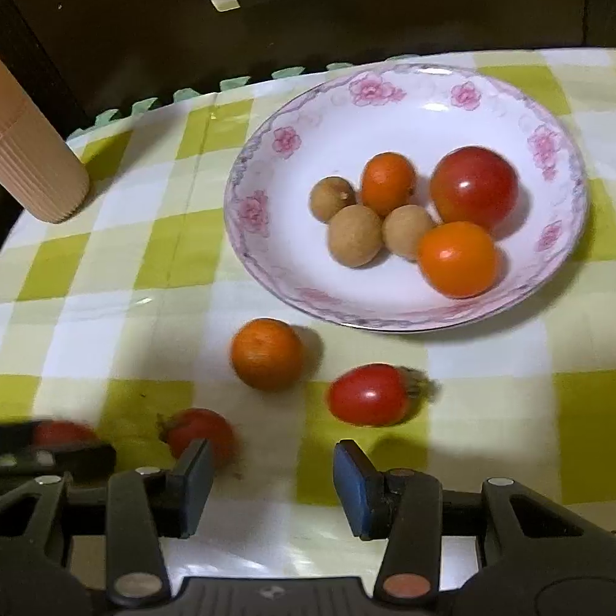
Tell me which is wider in reality: the cherry tomato seen at 371,395 or the white plate seen at 415,110.
A. the white plate B. the cherry tomato
Answer: A
What 3D move in camera directions (left/right, up/down, forward/back) takes the cherry tomato seen at 371,395 to the position of the white plate seen at 415,110?
A. 5 centimetres to the right, then 16 centimetres down, then 7 centimetres forward B. 5 centimetres to the left, then 16 centimetres down, then 7 centimetres forward C. 5 centimetres to the right, then 16 centimetres up, then 7 centimetres forward D. 5 centimetres to the left, then 16 centimetres up, then 7 centimetres forward
Answer: C
how far and which way, in camera directions (left/right, up/down, forward/back), is the yellow-checked cloth seen at 613,392 from the small red tomato seen at 473,184?
A. 6 centimetres to the left, then 9 centimetres up, then 2 centimetres back B. 6 centimetres to the right, then 9 centimetres up, then 2 centimetres back C. 6 centimetres to the right, then 9 centimetres down, then 2 centimetres back D. 6 centimetres to the left, then 9 centimetres down, then 2 centimetres back
Answer: C
